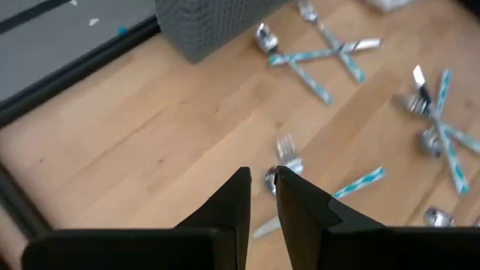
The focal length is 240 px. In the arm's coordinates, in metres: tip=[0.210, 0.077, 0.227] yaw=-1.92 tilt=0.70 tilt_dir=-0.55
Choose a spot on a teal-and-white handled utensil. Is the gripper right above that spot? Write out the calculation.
Teal-and-white handled utensil: at (277, 59)
Going straight down, the gripper lands at: (221, 207)
Offset right in the image ≈ 0.089 m
Offset up in the image ≈ 0.242 m
Image right, in the arm's axes = (cos(yaw), sin(yaw)) = (cos(-1.92), sin(-1.92)) = (-0.342, -0.940)
Image up, in the arm's axes = (-sin(yaw), cos(yaw)) = (0.940, -0.342)
Move = offset right · image right + offset up · image up = 0.089 · (-0.342, -0.940) + 0.242 · (0.940, -0.342) = (0.197, -0.166) m
Goal = tip + move = (0.210, 0.077) + (0.197, -0.166) = (0.407, -0.089) m
Length of the move = √(0.197² + (-0.166)²) = 0.258 m
Lined up (within 0.02 m)? 0.258 ≥ 0.02, so no
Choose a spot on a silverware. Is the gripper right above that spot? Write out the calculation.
Silverware: at (437, 218)
Going straight down, the gripper lands at: (221, 207)
Offset right in the image ≈ 0.334 m
Offset up in the image ≈ -0.016 m
Image right, in the arm's axes = (cos(yaw), sin(yaw)) = (cos(-1.92), sin(-1.92)) = (-0.342, -0.940)
Image up, in the arm's axes = (-sin(yaw), cos(yaw)) = (0.940, -0.342)
Move = offset right · image right + offset up · image up = 0.334 · (-0.342, -0.940) + (-0.016) · (0.940, -0.342) = (-0.129, -0.308) m
Goal = tip + move = (0.210, 0.077) + (-0.129, -0.308) = (0.081, -0.231) m
Length of the move = √((-0.129)² + (-0.308)²) = 0.334 m
Lined up (within 0.02 m)? 0.334 ≥ 0.02, so no
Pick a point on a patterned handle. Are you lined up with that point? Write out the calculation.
Patterned handle: at (319, 89)
Going straight down, the gripper lands at: (221, 207)
Offset right in the image ≈ 0.160 m
Offset up in the image ≈ 0.194 m
Image right, in the arm's axes = (cos(yaw), sin(yaw)) = (cos(-1.92), sin(-1.92)) = (-0.342, -0.940)
Image up, in the arm's axes = (-sin(yaw), cos(yaw)) = (0.940, -0.342)
Move = offset right · image right + offset up · image up = 0.160 · (-0.342, -0.940) + 0.194 · (0.940, -0.342) = (0.128, -0.217) m
Goal = tip + move = (0.210, 0.077) + (0.128, -0.217) = (0.338, -0.140) m
Length of the move = √(0.128² + (-0.217)²) = 0.252 m
Lined up (within 0.02 m)? 0.252 ≥ 0.02, so no
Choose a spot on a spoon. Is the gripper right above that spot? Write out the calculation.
Spoon: at (265, 37)
Going straight down, the gripper lands at: (221, 207)
Offset right in the image ≈ 0.065 m
Offset up in the image ≈ 0.274 m
Image right, in the arm's axes = (cos(yaw), sin(yaw)) = (cos(-1.92), sin(-1.92)) = (-0.342, -0.940)
Image up, in the arm's axes = (-sin(yaw), cos(yaw)) = (0.940, -0.342)
Move = offset right · image right + offset up · image up = 0.065 · (-0.342, -0.940) + 0.274 · (0.940, -0.342) = (0.235, -0.155) m
Goal = tip + move = (0.210, 0.077) + (0.235, -0.155) = (0.445, -0.078) m
Length of the move = √(0.235² + (-0.155)²) = 0.282 m
Lined up (within 0.02 m)? 0.282 ≥ 0.02, so no
